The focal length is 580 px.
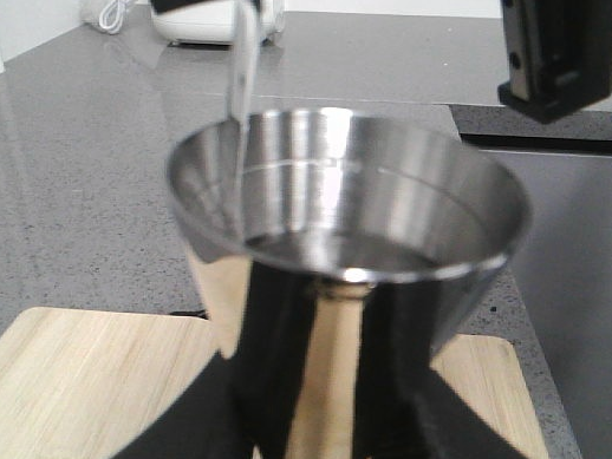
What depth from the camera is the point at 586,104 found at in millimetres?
134

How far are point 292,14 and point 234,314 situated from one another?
1.159 m

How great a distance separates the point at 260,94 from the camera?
2.370 feet

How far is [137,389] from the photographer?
28.5 centimetres

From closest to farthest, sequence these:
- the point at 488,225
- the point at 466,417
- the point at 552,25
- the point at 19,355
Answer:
the point at 466,417 → the point at 488,225 → the point at 552,25 → the point at 19,355

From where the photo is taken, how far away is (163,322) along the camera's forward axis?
0.326 m

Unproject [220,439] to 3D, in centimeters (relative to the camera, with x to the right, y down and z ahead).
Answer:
(-1.1, 2.8, 7.9)

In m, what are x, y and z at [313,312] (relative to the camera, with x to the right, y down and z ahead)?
(0.001, 0.009, 0.066)

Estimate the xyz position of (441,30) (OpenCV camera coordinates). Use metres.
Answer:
(0.251, -0.371, 1.064)

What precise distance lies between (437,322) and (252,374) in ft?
0.089

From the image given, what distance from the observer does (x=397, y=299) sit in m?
0.064

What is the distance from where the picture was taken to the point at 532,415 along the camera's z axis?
0.278 metres

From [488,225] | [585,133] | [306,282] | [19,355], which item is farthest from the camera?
[585,133]

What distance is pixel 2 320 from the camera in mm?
352

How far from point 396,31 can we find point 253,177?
1.039 metres

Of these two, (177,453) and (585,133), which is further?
(585,133)

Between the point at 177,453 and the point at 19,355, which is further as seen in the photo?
the point at 19,355

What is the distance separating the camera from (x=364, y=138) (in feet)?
0.320

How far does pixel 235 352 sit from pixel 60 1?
101.2 centimetres

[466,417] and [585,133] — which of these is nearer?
[466,417]

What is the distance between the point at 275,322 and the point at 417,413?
29mm

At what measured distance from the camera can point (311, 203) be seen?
0.101m
